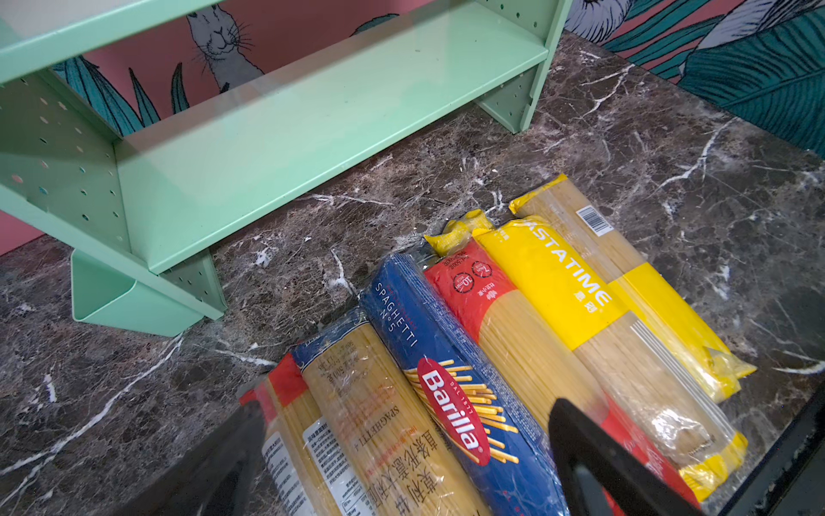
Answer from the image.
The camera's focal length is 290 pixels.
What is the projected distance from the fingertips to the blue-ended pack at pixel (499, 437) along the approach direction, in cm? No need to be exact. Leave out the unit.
7
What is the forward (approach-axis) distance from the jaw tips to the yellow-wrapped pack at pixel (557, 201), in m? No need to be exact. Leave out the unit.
0.29
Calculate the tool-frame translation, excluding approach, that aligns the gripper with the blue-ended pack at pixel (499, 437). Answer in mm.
right: 72, then down: 123
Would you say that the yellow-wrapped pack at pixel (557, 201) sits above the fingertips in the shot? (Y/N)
Y
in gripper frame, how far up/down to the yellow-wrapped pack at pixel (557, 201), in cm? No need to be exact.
down: 3
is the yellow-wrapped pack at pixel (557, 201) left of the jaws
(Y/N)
N
